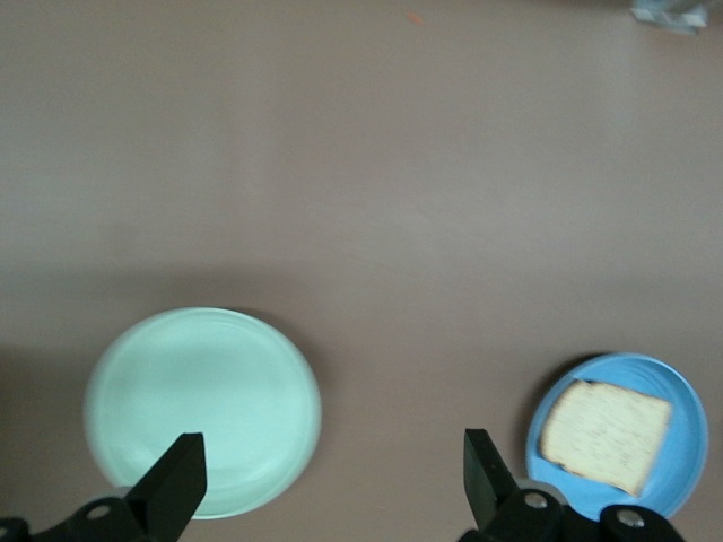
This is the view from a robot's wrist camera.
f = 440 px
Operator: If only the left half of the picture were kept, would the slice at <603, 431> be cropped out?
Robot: yes
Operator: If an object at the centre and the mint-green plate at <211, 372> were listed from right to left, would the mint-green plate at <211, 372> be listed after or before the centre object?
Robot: after
